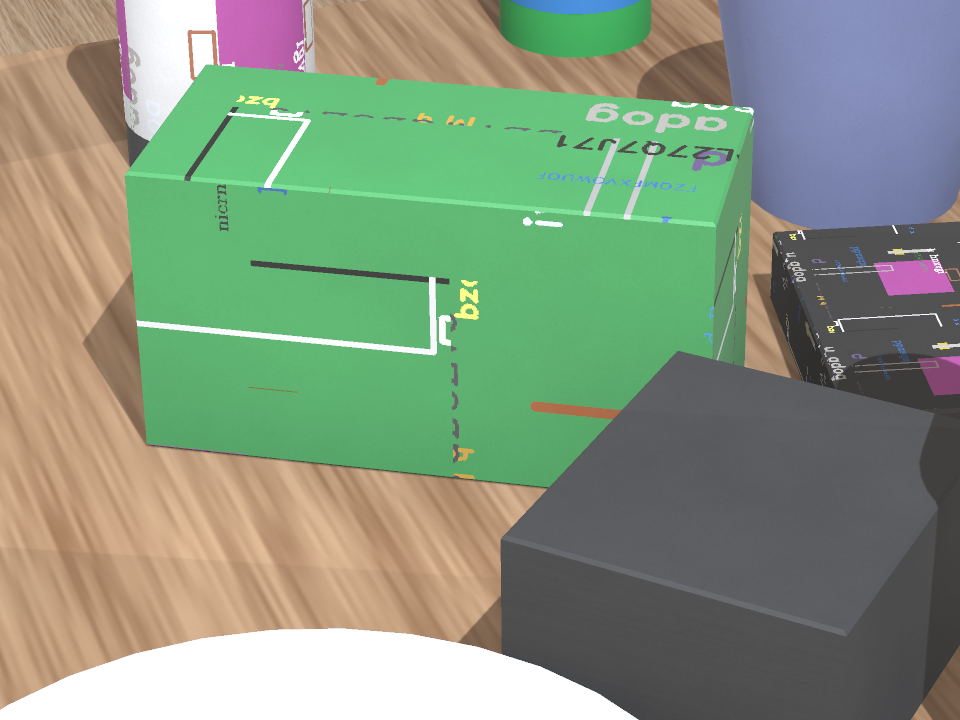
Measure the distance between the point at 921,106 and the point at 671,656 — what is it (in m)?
0.26

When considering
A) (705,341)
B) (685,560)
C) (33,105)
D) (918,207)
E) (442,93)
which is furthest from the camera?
(33,105)

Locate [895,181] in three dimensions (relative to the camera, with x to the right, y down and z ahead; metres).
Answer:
(0.116, -0.050, 0.798)

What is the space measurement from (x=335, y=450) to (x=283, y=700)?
117 mm

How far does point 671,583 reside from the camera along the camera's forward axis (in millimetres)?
569

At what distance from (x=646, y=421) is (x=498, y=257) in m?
0.07

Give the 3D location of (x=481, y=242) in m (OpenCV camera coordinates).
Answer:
(0.000, -0.027, 0.664)

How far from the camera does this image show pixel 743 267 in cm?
71.4

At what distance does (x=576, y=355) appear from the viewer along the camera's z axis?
0.67 metres

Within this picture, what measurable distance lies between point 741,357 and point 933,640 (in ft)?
0.44

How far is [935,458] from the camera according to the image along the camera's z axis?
23.94 inches

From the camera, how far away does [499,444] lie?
691 millimetres

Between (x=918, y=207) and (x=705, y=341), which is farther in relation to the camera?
(x=918, y=207)

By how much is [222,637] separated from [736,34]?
0.895ft

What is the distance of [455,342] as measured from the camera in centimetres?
67.9

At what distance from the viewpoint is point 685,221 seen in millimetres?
651

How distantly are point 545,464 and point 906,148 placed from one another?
0.17 meters

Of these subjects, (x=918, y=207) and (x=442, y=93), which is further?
(x=918, y=207)

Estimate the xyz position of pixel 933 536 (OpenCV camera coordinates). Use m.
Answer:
(0.094, 0.037, 0.594)

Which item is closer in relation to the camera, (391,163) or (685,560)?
(685,560)

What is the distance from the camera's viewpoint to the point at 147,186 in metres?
0.68

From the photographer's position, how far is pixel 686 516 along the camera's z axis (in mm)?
590

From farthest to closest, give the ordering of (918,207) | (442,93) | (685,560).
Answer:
1. (918,207)
2. (442,93)
3. (685,560)
